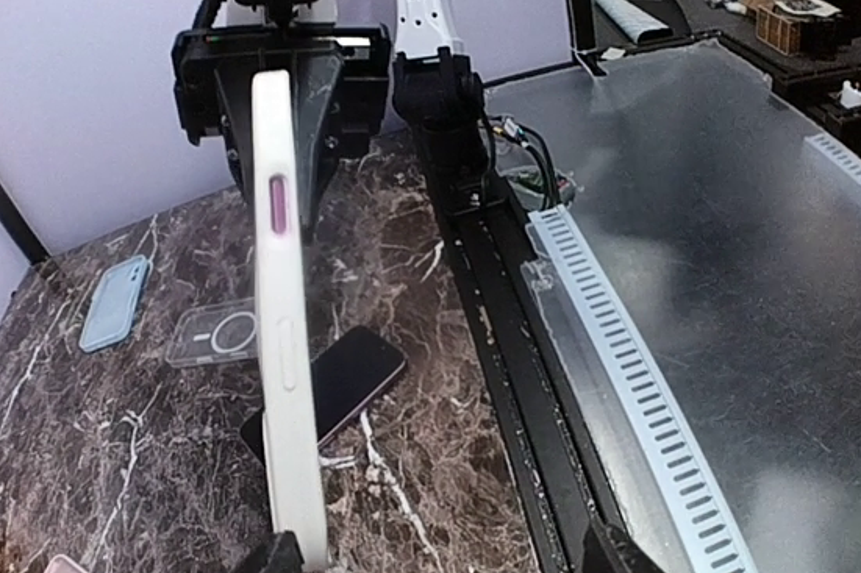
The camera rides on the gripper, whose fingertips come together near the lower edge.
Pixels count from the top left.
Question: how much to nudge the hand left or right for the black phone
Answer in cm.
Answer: 6.1 cm left

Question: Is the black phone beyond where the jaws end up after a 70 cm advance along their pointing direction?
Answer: no

